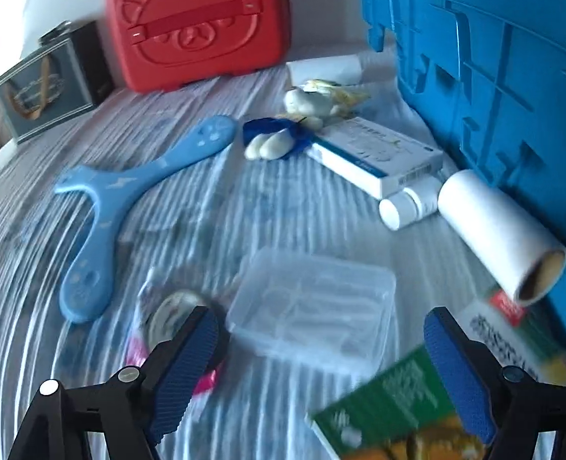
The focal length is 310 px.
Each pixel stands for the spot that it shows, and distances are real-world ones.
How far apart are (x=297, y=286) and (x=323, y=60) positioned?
1.052 ft

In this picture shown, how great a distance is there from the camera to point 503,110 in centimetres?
11.0

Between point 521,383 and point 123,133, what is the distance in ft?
1.63

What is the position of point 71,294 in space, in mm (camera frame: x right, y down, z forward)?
(-174, 52, 206)

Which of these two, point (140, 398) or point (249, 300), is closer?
point (140, 398)

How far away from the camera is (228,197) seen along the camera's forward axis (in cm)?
27.1

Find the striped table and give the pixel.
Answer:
(24, 284)

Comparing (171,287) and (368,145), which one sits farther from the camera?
(368,145)

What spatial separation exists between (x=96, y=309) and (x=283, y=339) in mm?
146

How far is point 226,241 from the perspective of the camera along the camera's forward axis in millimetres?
238

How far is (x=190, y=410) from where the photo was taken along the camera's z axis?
0.15m

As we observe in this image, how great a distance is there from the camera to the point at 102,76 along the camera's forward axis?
0.53 m

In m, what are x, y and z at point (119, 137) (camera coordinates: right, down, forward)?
(-0.244, -0.133, 0.398)

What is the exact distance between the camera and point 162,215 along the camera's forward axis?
0.881 feet

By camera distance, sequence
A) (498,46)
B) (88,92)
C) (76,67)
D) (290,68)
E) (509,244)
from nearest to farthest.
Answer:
(498,46), (509,244), (290,68), (76,67), (88,92)

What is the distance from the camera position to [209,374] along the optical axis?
0.16 metres

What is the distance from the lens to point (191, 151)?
1.035 ft

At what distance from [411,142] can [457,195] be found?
0.07m
